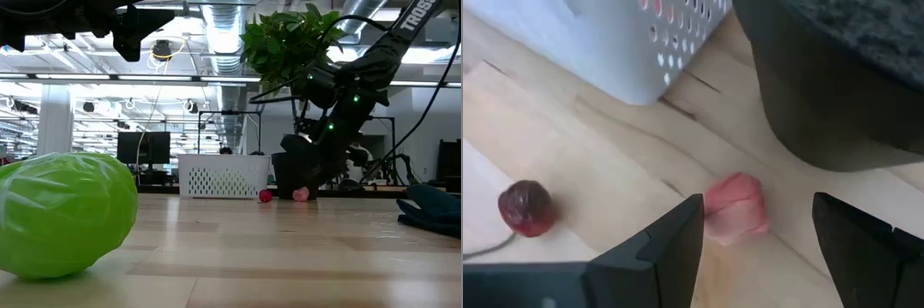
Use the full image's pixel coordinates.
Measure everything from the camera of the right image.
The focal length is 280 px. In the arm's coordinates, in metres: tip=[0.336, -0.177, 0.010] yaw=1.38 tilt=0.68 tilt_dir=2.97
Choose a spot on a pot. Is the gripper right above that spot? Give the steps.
Pot: pixel (869, 95)
Spot straight below the gripper: (759, 205)
Error right in the image ≈ 0.017 m
Error up in the image ≈ 0.011 m
Image right, in the arm's axes = (cos(yaw), sin(yaw)) = (cos(1.38), sin(1.38)) = (0.190, 0.982)
Image up, in the arm's axes = (-sin(yaw), cos(yaw)) = (-0.982, 0.190)
Move = error right × image right + error up × image up = 0.017 × (0.190, 0.982) + 0.011 × (-0.982, 0.190) = (-0.008, 0.019) m
Target = tip + move = (0.336, -0.177) + (-0.008, 0.019) = (0.328, -0.158) m
Length of the move = √((-0.008)² + 0.019²) = 0.021 m
Lined up (within 0.02 m)? 0.021 ≥ 0.02, so no
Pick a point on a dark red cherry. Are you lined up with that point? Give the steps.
Dark red cherry: pixel (526, 208)
Spot straight below the gripper: (759, 205)
Error right in the image ≈ -0.097 m
Error up in the image ≈ -0.002 m
Image right, in the arm's axes = (cos(yaw), sin(yaw)) = (cos(1.38), sin(1.38)) = (0.190, 0.982)
Image up, in the arm's axes = (-sin(yaw), cos(yaw)) = (-0.982, 0.190)
Move = error right × image right + error up × image up = -0.097 × (0.190, 0.982) + (-0.002) × (-0.982, 0.190) = (-0.016, -0.096) m
Target = tip + move = (0.336, -0.177) + (-0.016, -0.096) = (0.320, -0.273) m
Length of the move = √((-0.016)² + (-0.096)²) = 0.097 m
Lined up (within 0.02 m)? 0.097 ≥ 0.02, so no
